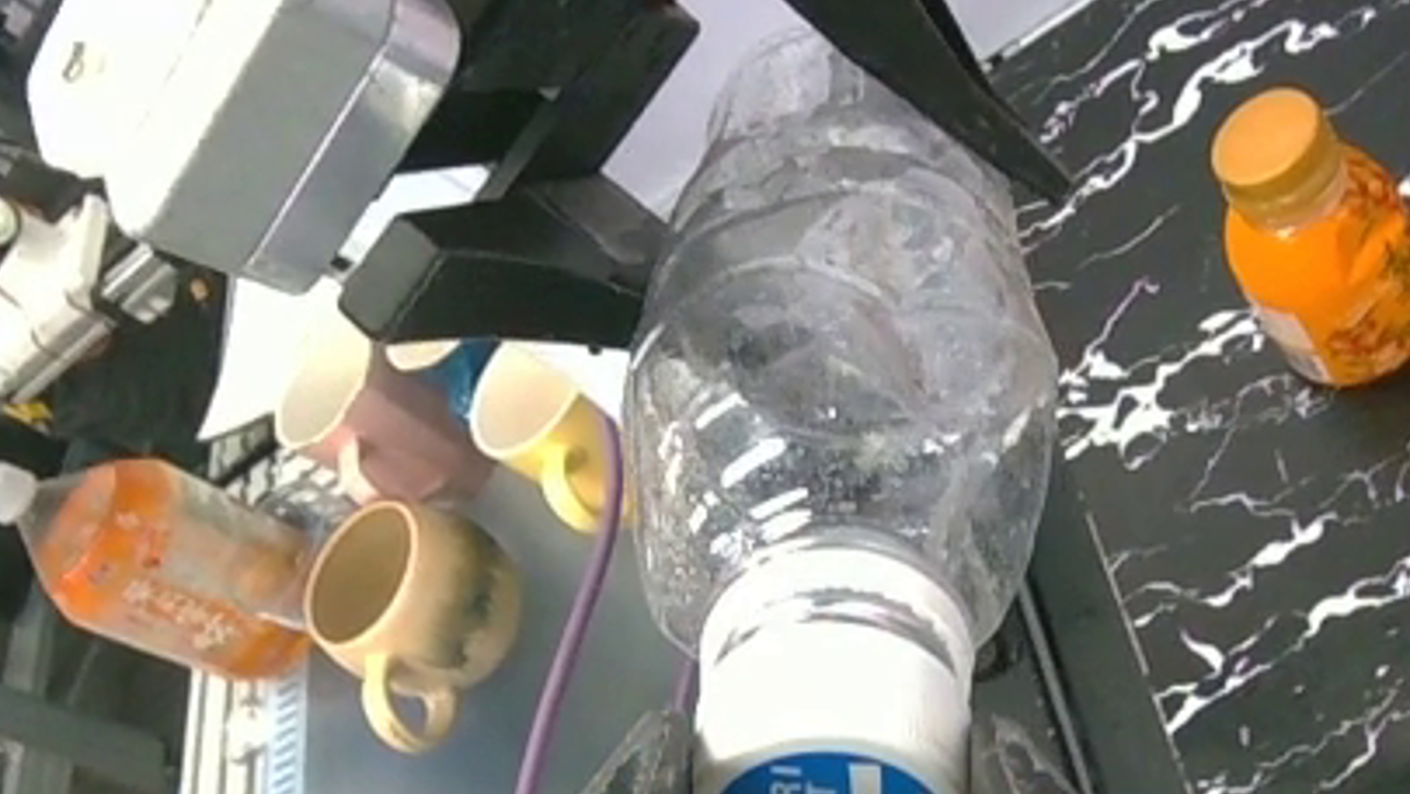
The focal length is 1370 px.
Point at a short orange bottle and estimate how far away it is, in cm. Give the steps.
Pixel: (1328, 245)
Opposite edges: (1233, 279), (1401, 195)
Size in pixels = √((1401 - 1233)² + (279 - 195)²) = 188 px
True size ≈ 6.4 cm
Depth = focal length × true size / size in pixels = 1370 × 6.4 / 188 = 46.6 cm
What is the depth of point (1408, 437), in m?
0.520
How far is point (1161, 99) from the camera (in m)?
0.661
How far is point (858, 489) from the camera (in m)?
0.159
